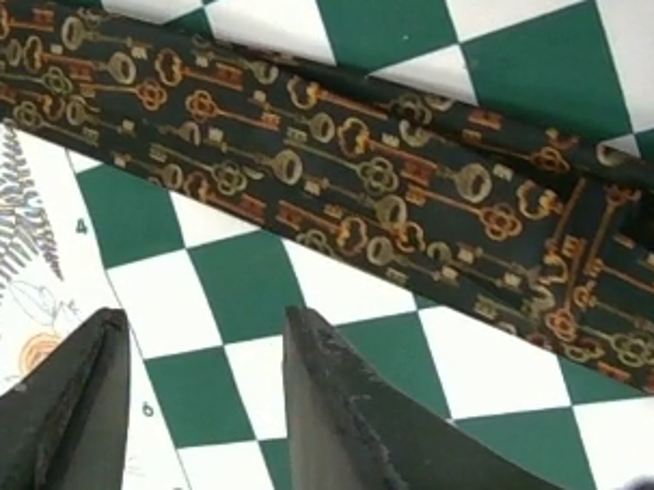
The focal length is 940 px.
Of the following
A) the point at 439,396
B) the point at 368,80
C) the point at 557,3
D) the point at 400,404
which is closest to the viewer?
the point at 400,404

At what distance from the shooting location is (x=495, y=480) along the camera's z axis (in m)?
0.08

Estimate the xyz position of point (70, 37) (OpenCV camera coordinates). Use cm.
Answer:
(-8.6, -7.0, 30.3)

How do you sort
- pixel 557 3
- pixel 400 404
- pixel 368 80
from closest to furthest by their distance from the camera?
pixel 400 404, pixel 557 3, pixel 368 80

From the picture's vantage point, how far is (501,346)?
11.38 inches

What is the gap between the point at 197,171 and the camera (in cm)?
30.5

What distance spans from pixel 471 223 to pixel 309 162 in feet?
0.17

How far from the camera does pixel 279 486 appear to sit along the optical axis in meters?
0.34

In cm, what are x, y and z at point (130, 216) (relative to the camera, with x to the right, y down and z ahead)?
(-7.1, -1.0, 32.8)

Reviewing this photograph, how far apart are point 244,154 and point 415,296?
0.07 m

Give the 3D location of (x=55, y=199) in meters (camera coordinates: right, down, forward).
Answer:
(-0.102, -0.017, 0.341)

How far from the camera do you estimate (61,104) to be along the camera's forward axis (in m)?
0.32

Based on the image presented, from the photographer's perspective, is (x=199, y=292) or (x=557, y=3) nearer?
(x=557, y=3)

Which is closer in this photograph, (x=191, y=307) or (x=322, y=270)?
(x=322, y=270)

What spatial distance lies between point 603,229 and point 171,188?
139mm

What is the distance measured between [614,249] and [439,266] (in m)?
0.05

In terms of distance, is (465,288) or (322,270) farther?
(322,270)

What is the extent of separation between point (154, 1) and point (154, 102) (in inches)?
1.30

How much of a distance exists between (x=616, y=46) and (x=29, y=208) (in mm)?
216

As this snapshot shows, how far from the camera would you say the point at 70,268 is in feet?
1.14

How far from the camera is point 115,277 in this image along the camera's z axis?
340mm

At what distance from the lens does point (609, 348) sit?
0.27 m

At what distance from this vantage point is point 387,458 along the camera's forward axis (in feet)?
0.28
